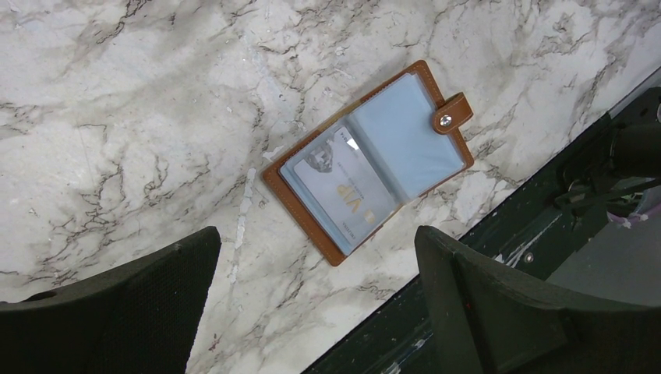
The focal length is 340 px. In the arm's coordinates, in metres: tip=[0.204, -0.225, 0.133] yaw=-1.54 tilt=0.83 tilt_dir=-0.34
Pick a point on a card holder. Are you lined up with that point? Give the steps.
Card holder: at (387, 149)
Going straight down, the gripper lands at: (263, 197)
Offset right in the image ≈ 0.099 m
Offset up in the image ≈ 0.036 m
Image right, in the arm's axes = (cos(yaw), sin(yaw)) = (cos(-1.54), sin(-1.54)) = (0.031, -1.000)
Image up, in the arm's axes = (-sin(yaw), cos(yaw)) = (1.000, 0.031)
Move = offset right * image right + offset up * image up = 0.099 * (0.031, -1.000) + 0.036 * (1.000, 0.031) = (0.039, -0.098) m
Goal = tip + move = (0.204, -0.225) + (0.039, -0.098) = (0.243, -0.323) m
Distance to move = sqrt(0.039^2 + (-0.098)^2) = 0.105 m
Lined up (within 0.02 m)? 0.105 >= 0.02, so no
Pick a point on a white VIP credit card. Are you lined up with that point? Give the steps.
White VIP credit card: at (336, 173)
Going straight down, the gripper lands at: (263, 197)
Offset right in the image ≈ 0.057 m
Offset up in the image ≈ 0.017 m
Image right, in the arm's axes = (cos(yaw), sin(yaw)) = (cos(-1.54), sin(-1.54)) = (0.031, -1.000)
Image up, in the arm's axes = (-sin(yaw), cos(yaw)) = (1.000, 0.031)
Move = offset right * image right + offset up * image up = 0.057 * (0.031, -1.000) + 0.017 * (1.000, 0.031) = (0.019, -0.056) m
Goal = tip + move = (0.204, -0.225) + (0.019, -0.056) = (0.223, -0.281) m
Distance to move = sqrt(0.019^2 + (-0.056)^2) = 0.059 m
Lined up (within 0.02 m)? 0.059 >= 0.02, so no
